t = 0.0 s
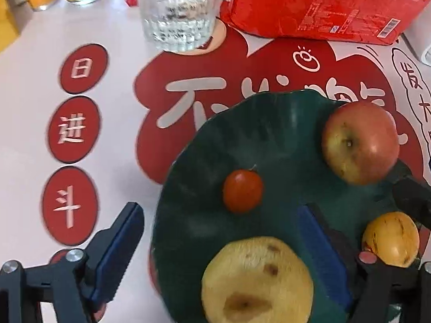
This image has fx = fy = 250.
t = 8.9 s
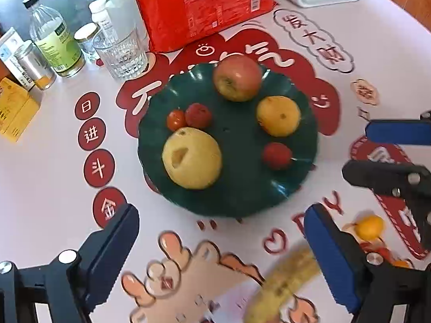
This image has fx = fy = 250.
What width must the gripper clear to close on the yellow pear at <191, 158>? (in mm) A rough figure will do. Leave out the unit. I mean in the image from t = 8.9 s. 69
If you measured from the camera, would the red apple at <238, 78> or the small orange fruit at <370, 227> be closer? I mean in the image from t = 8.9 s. small orange fruit
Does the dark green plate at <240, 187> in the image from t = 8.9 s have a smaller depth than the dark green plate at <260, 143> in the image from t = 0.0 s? No.
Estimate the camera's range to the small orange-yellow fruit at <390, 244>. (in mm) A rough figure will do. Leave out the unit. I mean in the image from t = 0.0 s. 138
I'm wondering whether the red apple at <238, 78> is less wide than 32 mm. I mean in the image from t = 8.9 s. No.
